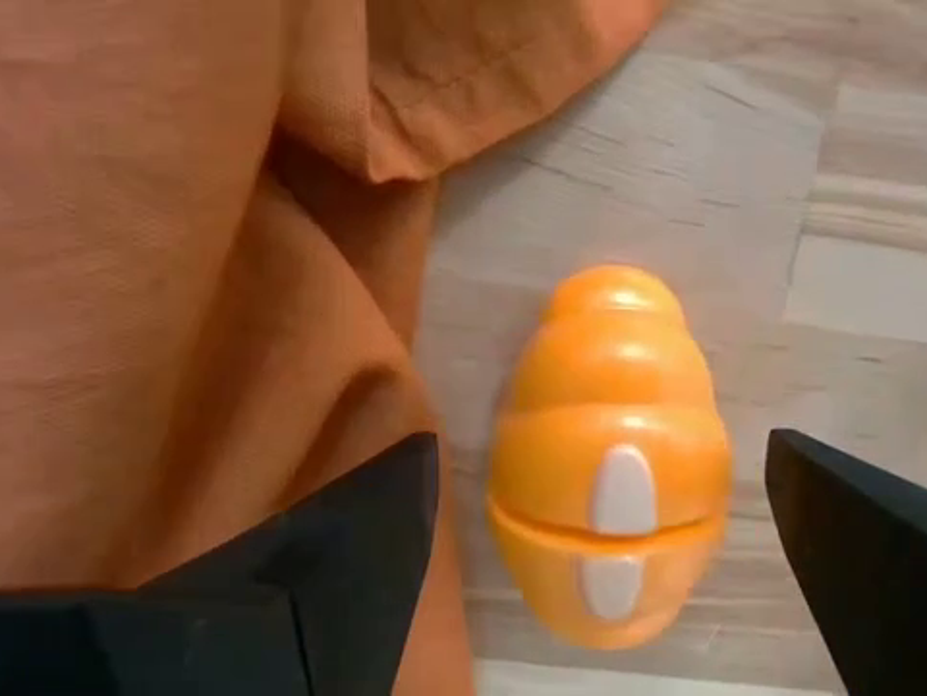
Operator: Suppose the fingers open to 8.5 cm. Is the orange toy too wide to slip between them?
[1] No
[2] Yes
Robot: 1
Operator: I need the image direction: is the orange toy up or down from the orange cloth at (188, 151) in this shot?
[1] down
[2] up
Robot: 1
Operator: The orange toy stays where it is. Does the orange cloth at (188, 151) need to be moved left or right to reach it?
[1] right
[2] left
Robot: 1
